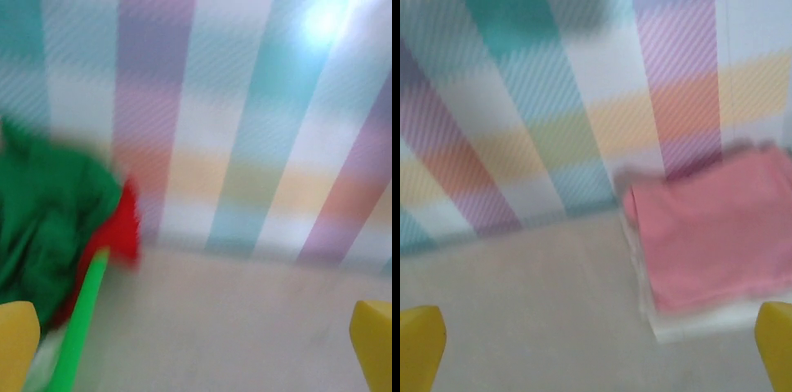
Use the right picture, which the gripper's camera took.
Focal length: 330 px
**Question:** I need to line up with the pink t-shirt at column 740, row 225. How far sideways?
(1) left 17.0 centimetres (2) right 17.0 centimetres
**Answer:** 2

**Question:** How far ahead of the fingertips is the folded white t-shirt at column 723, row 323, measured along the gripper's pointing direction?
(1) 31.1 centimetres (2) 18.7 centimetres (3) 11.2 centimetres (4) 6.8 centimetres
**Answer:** 2

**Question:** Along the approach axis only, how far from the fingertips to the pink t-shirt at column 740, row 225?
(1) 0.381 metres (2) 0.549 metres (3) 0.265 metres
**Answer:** 3

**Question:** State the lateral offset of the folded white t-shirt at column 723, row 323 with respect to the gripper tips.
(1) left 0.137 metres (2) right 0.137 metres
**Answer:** 2

